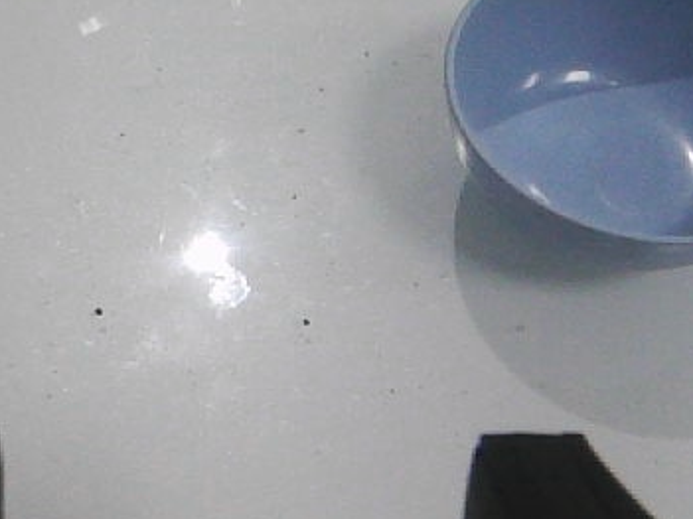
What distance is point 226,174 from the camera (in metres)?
0.39

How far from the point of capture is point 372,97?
16.31 inches

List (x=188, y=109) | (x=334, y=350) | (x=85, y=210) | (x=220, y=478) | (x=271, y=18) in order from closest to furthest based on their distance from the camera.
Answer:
(x=220, y=478) < (x=334, y=350) < (x=85, y=210) < (x=188, y=109) < (x=271, y=18)

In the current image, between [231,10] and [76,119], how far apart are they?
0.09 metres

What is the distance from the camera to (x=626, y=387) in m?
0.35

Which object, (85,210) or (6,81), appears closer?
(85,210)

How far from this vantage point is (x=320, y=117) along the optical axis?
0.41m

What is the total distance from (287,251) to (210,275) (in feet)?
0.10

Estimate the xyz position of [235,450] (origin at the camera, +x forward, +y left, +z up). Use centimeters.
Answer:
(33.1, 3.8, -6.6)

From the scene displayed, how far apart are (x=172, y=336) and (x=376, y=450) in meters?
0.09

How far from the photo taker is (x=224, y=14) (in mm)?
435

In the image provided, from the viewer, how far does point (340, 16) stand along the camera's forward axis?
43.7 centimetres

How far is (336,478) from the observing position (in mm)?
328

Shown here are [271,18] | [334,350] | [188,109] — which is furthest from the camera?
[271,18]

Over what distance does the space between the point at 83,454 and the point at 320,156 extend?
6.00 inches

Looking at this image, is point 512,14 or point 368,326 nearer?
point 368,326

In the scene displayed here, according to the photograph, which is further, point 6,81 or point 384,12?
point 384,12

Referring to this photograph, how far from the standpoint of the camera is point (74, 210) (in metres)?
0.38

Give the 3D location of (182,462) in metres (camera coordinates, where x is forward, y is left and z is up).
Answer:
(0.328, 0.056, -0.070)

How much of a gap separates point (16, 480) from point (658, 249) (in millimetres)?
224

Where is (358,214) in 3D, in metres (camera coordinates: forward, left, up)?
(0.384, -0.005, 0.018)

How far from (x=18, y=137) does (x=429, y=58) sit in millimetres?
179

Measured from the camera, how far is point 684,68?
1.330 feet
